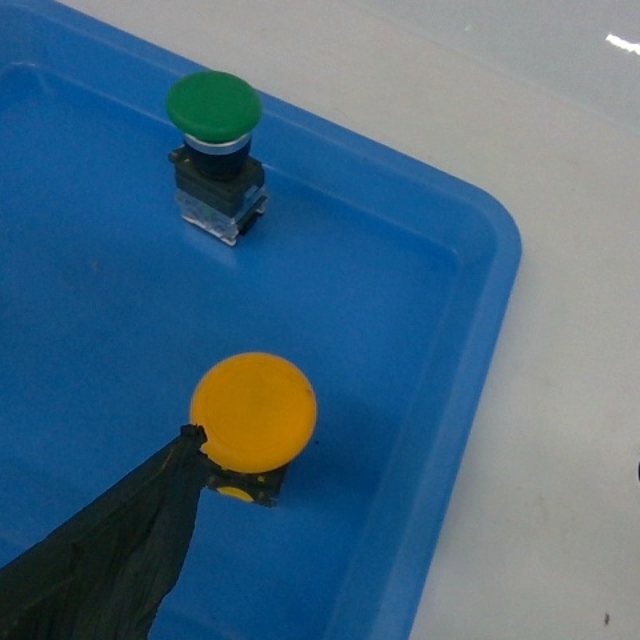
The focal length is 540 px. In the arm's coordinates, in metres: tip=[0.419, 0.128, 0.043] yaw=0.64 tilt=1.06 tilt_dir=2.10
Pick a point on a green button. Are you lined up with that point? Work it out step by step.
Green button: pixel (212, 106)
Where the gripper would land if lowered straight down: (335, 553)
Gap right in the picture ≈ -0.068 m
Gap up in the picture ≈ 0.154 m
Picture right, in the arm's axes = (cos(yaw), sin(yaw)) = (cos(0.64), sin(0.64)) = (0.802, 0.597)
Picture up, in the arm's axes = (-sin(yaw), cos(yaw)) = (-0.597, 0.802)
Move = gap right · picture right + gap up · picture up = -0.068 · (0.802, 0.597) + 0.154 · (-0.597, 0.802) = (-0.146, 0.083) m
Goal = tip + move = (0.419, 0.128) + (-0.146, 0.083) = (0.273, 0.211) m
Distance to move = √((-0.146)² + 0.083²) = 0.168 m
Lined up (within 0.02 m)? 0.168 ≥ 0.02, so no
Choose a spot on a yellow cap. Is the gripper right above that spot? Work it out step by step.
Yellow cap: pixel (254, 406)
Where the gripper would land if lowered straight down: (335, 553)
Gap right in the picture ≈ -0.035 m
Gap up in the picture ≈ 0.031 m
Picture right, in the arm's axes = (cos(yaw), sin(yaw)) = (cos(0.64), sin(0.64)) = (0.802, 0.597)
Picture up, in the arm's axes = (-sin(yaw), cos(yaw)) = (-0.597, 0.802)
Move = gap right · picture right + gap up · picture up = -0.035 · (0.802, 0.597) + 0.031 · (-0.597, 0.802) = (-0.047, 0.004) m
Goal = tip + move = (0.419, 0.128) + (-0.047, 0.004) = (0.372, 0.132) m
Distance to move = √((-0.047)² + 0.004²) = 0.047 m
Lined up (within 0.02 m)? 0.047 ≥ 0.02, so no
